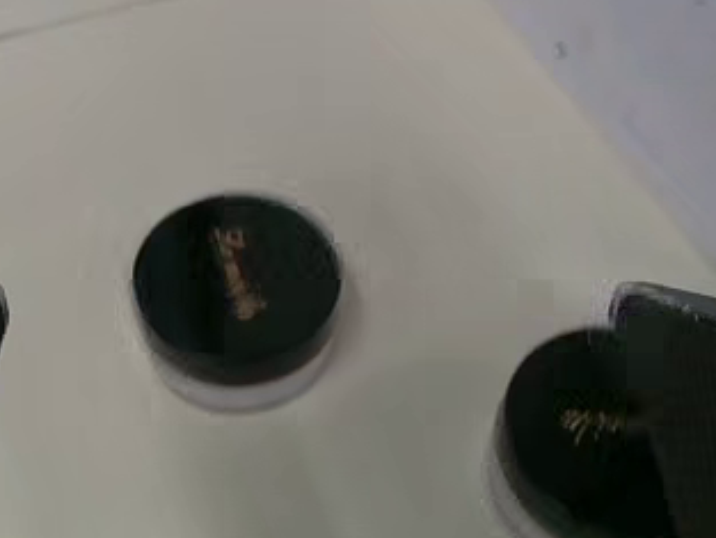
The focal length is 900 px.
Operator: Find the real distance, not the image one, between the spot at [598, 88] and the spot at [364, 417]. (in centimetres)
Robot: 13.2
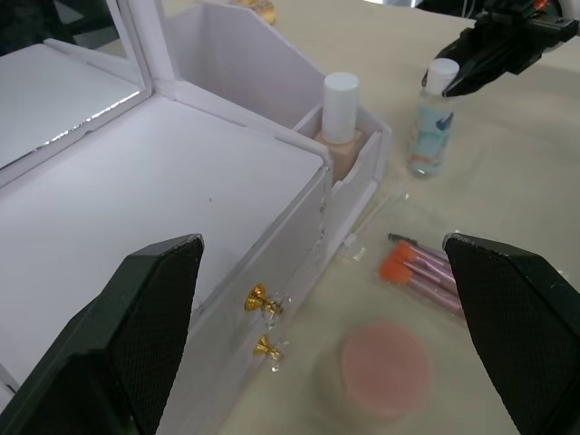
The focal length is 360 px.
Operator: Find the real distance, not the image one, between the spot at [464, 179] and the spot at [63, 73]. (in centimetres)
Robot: 34.1
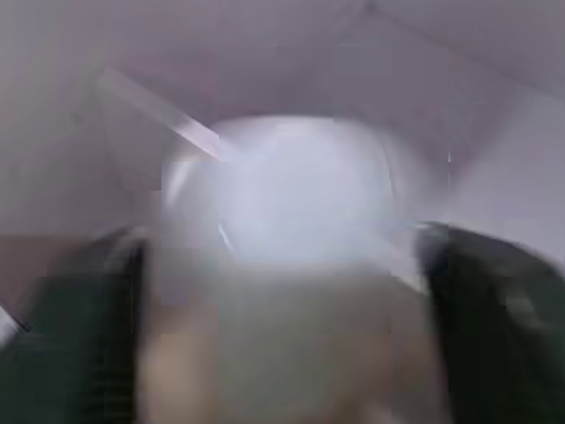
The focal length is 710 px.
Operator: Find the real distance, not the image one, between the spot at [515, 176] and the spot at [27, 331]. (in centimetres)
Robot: 17.0
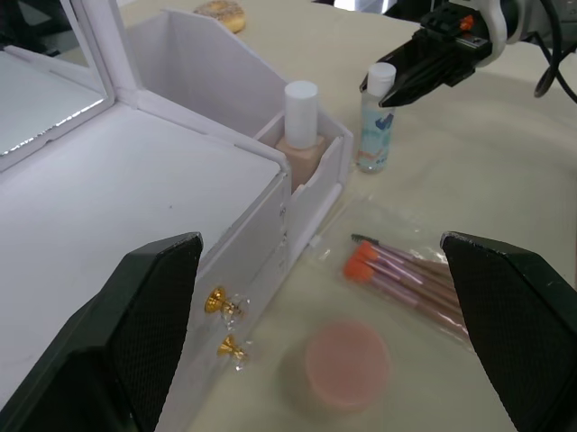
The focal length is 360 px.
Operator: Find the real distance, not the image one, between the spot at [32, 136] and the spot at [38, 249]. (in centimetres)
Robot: 7.8
